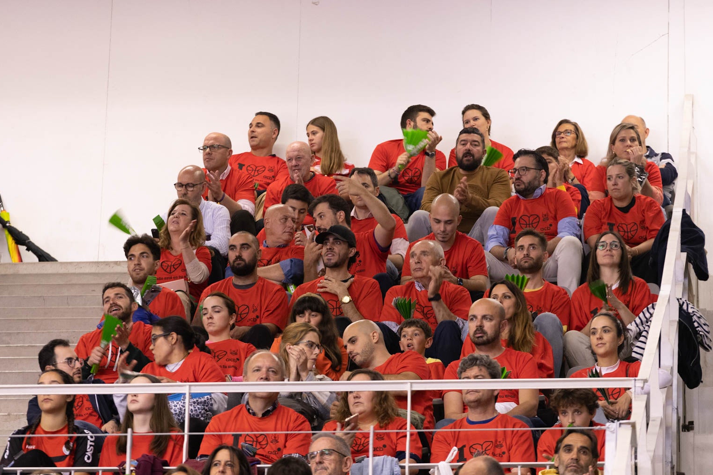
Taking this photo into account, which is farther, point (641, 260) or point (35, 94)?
point (35, 94)

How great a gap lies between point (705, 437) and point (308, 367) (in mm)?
1956

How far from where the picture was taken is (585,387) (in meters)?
8.18

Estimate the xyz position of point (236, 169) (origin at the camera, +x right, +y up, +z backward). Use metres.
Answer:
(-0.86, 0.49, -16.44)

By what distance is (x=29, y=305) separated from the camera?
1526cm

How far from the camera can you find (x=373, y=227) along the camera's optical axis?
13.9 meters

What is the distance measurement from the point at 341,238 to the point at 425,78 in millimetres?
5576

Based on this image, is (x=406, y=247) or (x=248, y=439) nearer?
(x=248, y=439)

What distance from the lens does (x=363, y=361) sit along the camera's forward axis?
11.0 meters

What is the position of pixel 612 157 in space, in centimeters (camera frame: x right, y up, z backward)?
(165, 52, -1482)

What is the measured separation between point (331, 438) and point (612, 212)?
5.16 metres

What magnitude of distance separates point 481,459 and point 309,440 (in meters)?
2.08

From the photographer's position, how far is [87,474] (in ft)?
32.0

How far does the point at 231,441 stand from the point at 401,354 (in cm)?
148

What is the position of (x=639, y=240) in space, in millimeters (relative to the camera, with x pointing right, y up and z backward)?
(1648, -16, -13409)

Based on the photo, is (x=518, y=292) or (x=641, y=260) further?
(x=641, y=260)

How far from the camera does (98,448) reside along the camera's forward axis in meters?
9.98

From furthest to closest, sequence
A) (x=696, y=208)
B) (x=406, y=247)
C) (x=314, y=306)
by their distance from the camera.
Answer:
(x=696, y=208)
(x=406, y=247)
(x=314, y=306)

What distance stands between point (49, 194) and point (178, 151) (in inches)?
42.0

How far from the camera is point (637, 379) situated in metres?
8.05

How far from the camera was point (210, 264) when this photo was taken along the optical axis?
13.4m

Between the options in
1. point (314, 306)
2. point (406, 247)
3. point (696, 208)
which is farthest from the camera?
point (696, 208)

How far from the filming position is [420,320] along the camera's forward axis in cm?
1137
